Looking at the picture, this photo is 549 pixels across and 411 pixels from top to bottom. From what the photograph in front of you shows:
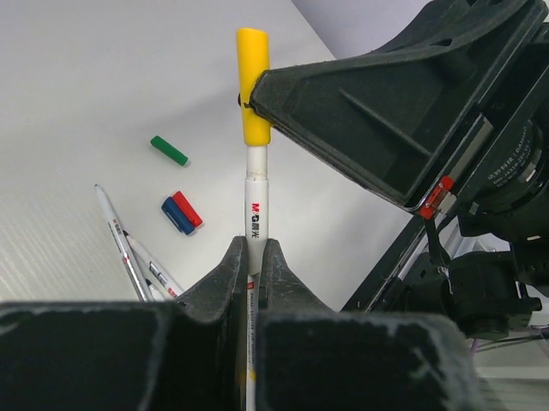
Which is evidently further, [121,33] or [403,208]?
[121,33]

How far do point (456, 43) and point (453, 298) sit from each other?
0.315 meters

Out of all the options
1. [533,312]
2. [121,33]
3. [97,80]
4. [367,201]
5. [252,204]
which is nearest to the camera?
[252,204]

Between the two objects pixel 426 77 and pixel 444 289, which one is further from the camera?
pixel 444 289

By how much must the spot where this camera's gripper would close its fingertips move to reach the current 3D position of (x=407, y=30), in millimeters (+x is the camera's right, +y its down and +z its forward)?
(66, -108, 19)

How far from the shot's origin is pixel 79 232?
0.289m

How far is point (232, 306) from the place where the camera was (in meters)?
0.077

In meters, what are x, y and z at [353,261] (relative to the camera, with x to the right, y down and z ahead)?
(0.106, 0.071, 0.442)

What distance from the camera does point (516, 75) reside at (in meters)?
0.141

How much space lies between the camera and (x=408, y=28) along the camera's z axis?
0.168 m

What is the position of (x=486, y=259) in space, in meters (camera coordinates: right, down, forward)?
(0.226, 0.055, 0.353)

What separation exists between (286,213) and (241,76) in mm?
299

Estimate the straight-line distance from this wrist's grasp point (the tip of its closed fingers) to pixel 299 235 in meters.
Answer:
0.266

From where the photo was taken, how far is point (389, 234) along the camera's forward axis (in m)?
0.502

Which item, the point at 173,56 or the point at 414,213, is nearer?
the point at 414,213

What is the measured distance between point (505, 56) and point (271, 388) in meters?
0.161

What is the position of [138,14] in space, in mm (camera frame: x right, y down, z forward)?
(-170, -244, 419)

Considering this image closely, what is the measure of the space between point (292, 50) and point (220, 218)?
0.348 m

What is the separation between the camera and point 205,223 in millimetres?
354

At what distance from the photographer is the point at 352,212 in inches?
18.79

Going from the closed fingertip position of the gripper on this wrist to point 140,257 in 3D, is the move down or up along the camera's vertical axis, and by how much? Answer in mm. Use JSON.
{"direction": "down", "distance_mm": 27}

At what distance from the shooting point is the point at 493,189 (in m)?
0.171

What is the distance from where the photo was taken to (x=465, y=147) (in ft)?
0.457

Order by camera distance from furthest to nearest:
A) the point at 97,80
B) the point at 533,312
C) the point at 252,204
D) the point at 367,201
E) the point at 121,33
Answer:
the point at 367,201, the point at 121,33, the point at 97,80, the point at 533,312, the point at 252,204

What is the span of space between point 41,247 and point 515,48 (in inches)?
13.10

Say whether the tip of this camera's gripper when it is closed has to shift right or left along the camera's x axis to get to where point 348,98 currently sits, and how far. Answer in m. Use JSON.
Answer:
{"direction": "right", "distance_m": 0.028}

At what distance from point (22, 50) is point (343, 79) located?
35.4cm
